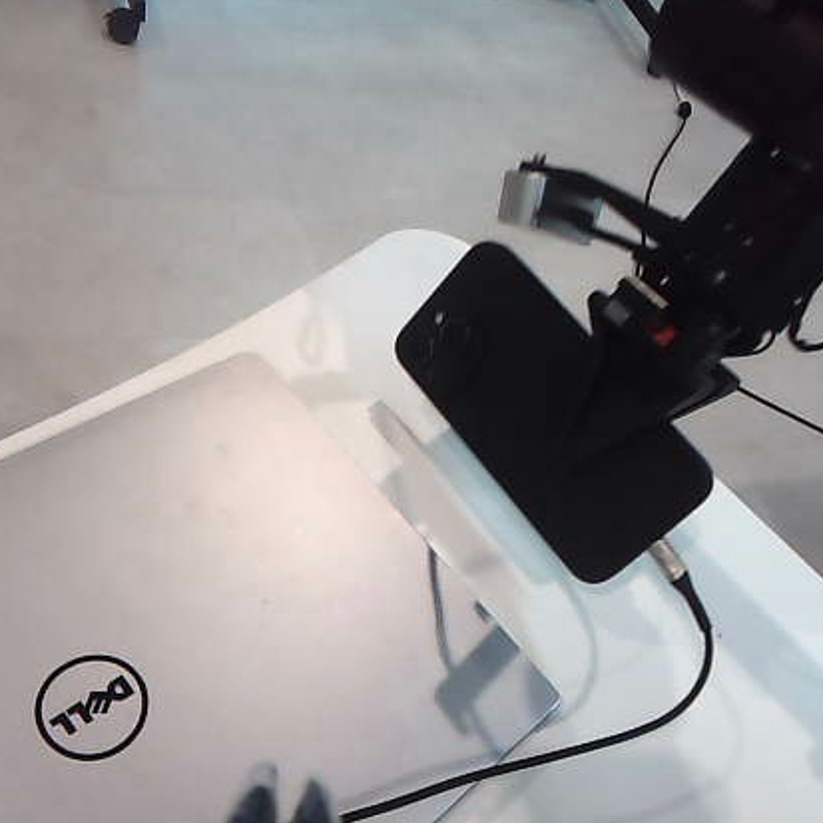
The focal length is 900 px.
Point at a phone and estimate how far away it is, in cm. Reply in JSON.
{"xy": [493, 365], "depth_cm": 44.3}
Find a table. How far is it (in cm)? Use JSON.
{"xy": [792, 776], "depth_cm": 42.5}
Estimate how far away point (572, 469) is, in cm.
42.1
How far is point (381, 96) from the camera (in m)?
1.87
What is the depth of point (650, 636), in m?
0.45
